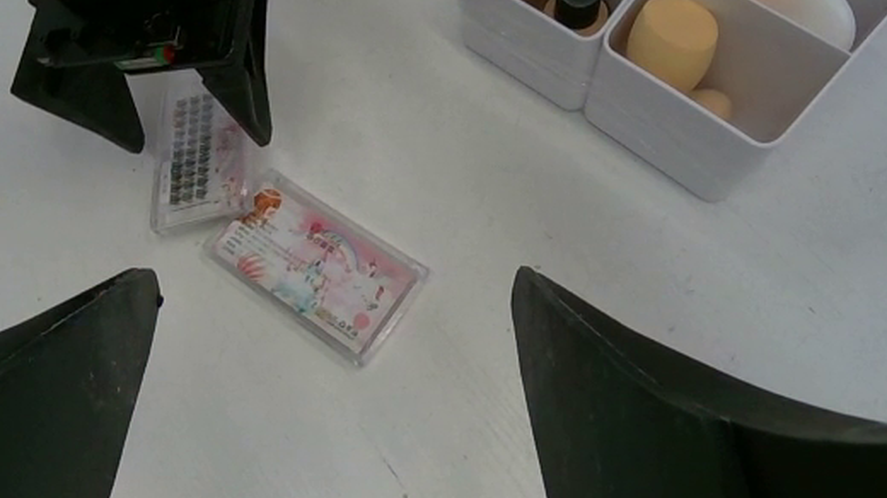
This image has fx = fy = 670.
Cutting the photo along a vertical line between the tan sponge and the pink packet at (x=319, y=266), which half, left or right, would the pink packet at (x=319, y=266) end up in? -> left
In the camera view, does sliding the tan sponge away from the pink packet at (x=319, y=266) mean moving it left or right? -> right
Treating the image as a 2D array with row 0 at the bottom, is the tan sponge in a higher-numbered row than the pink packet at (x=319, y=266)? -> yes
